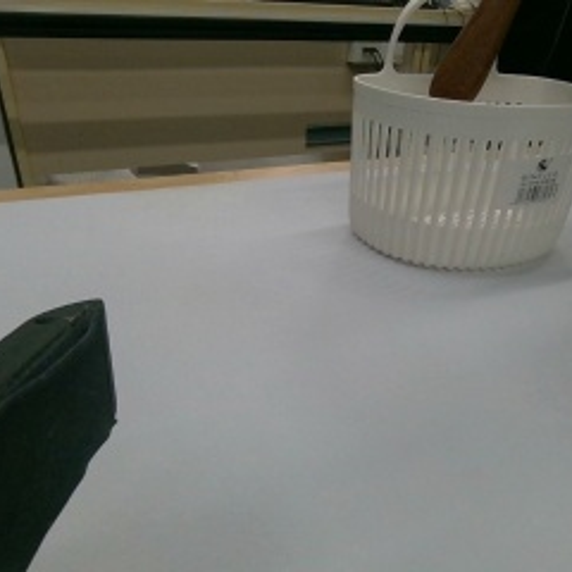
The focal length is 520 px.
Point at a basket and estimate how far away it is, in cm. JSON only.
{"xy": [465, 165], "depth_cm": 28.4}
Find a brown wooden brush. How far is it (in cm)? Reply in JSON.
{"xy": [465, 65], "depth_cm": 32.6}
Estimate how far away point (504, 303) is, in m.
0.29
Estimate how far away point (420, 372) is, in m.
0.23
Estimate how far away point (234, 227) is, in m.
0.37
